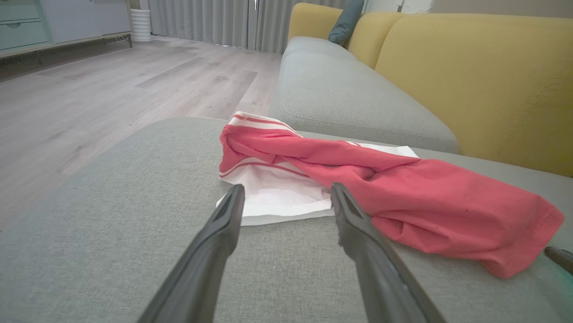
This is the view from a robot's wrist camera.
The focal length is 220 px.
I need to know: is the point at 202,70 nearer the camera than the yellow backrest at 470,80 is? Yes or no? no
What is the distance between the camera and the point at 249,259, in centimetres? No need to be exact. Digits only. 19
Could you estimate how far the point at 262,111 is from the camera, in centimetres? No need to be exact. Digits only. 142
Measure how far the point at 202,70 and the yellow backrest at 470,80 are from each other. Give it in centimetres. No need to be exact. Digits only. 202
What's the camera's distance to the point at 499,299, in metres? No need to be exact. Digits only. 0.18
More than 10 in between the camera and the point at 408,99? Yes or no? yes
